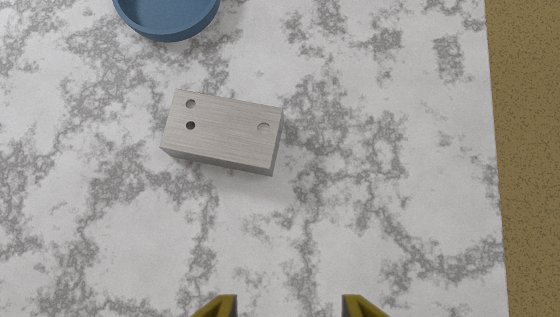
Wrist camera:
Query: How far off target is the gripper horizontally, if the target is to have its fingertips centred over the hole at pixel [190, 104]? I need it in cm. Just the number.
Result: 17
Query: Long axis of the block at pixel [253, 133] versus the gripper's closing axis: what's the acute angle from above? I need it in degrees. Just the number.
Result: 12
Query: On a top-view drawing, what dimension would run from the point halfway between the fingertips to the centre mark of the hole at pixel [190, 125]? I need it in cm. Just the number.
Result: 16
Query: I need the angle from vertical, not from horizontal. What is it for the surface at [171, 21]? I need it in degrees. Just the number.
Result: 90
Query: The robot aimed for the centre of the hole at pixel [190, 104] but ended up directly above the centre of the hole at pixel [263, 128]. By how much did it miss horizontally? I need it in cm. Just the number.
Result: 7
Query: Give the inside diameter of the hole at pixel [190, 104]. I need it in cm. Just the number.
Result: 1
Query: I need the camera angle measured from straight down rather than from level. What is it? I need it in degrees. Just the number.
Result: 13
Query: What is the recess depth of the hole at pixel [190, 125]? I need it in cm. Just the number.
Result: 1
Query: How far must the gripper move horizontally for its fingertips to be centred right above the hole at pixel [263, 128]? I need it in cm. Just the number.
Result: 13
